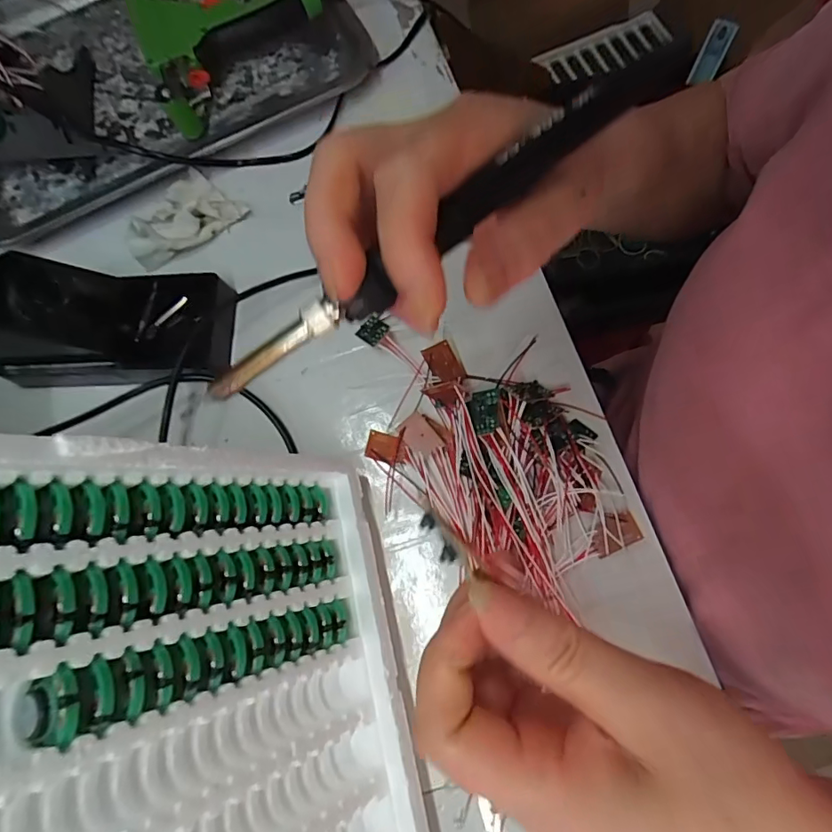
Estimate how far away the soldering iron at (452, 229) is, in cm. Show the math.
Opposite edges: (226, 397), (677, 42)
Real size across the view: about 19.0 cm
Size in the image = sqrt((677 - 226)^2 + (397 - 42)^2) = 574 px
Focal length: about 510 px
Depth = focal length * real size / size in the image = 510 * 19.0 / 574 = 16.9 cm
